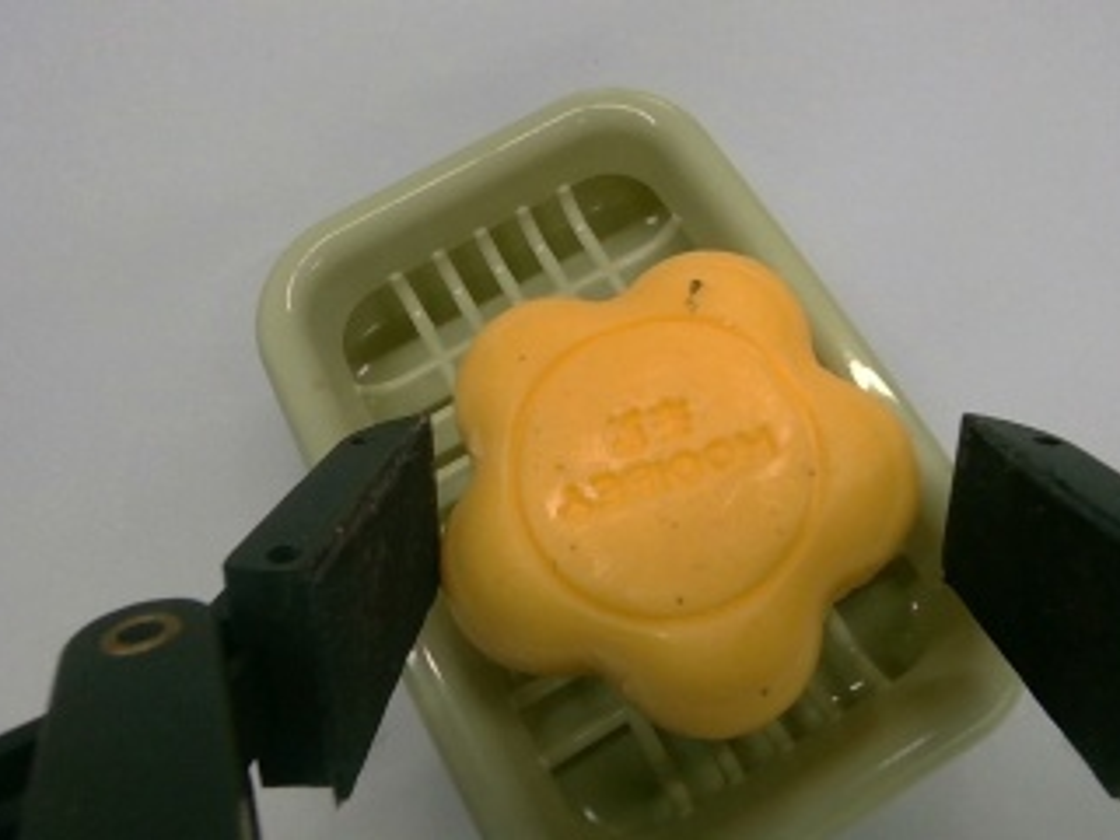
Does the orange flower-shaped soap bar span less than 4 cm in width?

No.

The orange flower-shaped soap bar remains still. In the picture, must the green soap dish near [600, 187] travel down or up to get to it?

down

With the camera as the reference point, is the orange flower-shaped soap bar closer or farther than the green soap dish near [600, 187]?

closer

